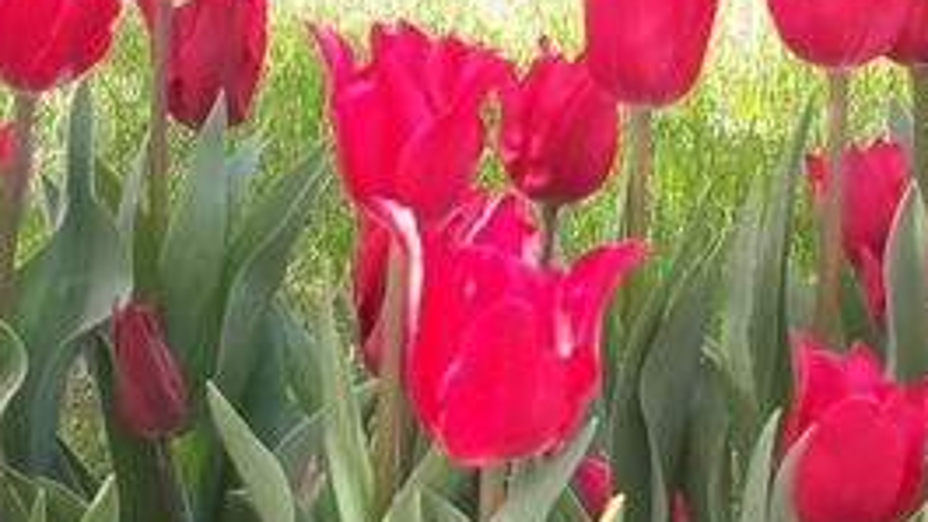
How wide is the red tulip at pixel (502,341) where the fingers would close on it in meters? Around 0.07 m
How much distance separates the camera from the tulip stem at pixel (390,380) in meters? Around 1.36 m
